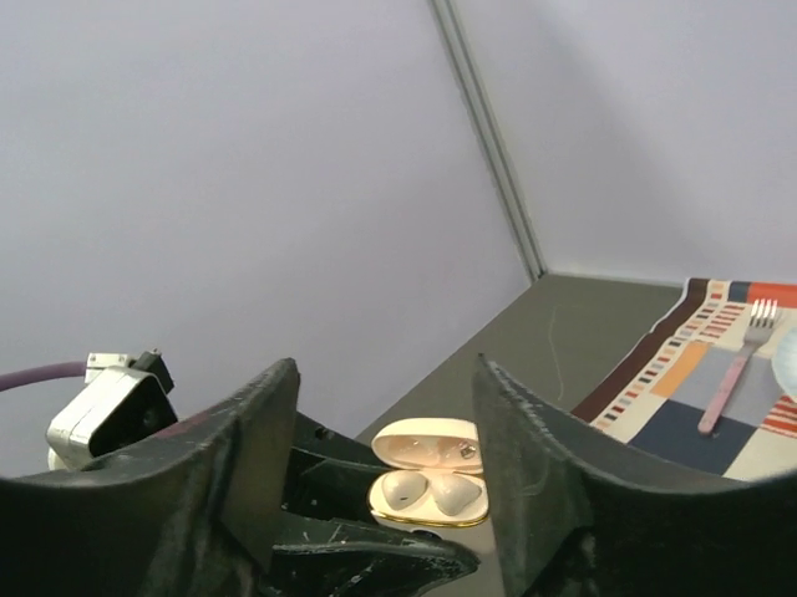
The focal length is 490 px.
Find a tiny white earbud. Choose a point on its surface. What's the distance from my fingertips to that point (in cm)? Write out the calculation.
Where the fingertips would meet: at (386, 368), depth: about 14.9 cm
Tiny white earbud: at (402, 488), depth: about 19.1 cm
Ahead = object depth - fingertip depth = 19.1 - 14.9 = 4.2 cm
Right of the fingertips: about 0.6 cm
Down from the fingertips: about 5.3 cm
Straight-line distance = sqrt(ahead^2 + right^2 + down^2) = sqrt(4.2^2 + 0.6^2 + 5.3^2) = 6.8 cm
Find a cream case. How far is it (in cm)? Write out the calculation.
Position in the image: (436, 454)
Opposite edges: (431, 418), (431, 532)
Size in pixels = 532 - 418 = 114 px
Physical size: about 4.3 cm
Depth = focal length * physical size / size in pixels = 490 * 4.3 / 114 = 18.5 cm
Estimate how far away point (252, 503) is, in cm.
10.5
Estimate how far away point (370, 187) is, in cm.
76.2
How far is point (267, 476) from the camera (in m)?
0.117
